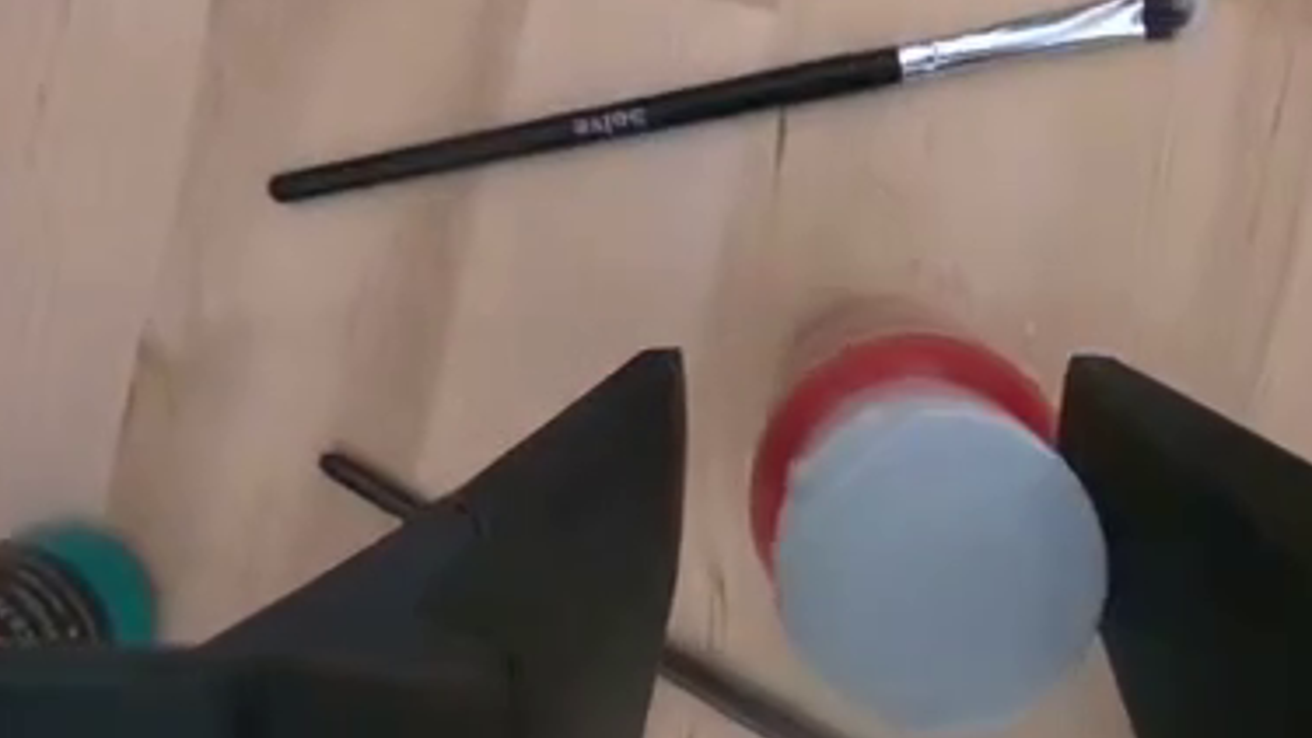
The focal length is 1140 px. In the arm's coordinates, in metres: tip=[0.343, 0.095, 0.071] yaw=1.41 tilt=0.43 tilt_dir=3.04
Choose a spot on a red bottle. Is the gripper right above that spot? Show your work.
Red bottle: at (925, 519)
Spot straight below the gripper: (895, 473)
Offset right in the image ≈ 0.001 m
Offset up in the image ≈ -0.001 m
Image right, in the arm's axes = (cos(yaw), sin(yaw)) = (cos(1.41), sin(1.41)) = (0.160, 0.987)
Image up, in the arm's axes = (-sin(yaw), cos(yaw)) = (-0.987, 0.160)
Move = offset right · image right + offset up · image up = 0.001 · (0.160, 0.987) + (-0.001) · (-0.987, 0.160) = (0.001, 0.001) m
Target = tip + move = (0.343, 0.095) + (0.001, 0.001) = (0.344, 0.096) m
Length of the move = √(0.001² + 0.001²) = 0.001 m
Lined up (within 0.02 m)? 0.001 < 0.02, so yes
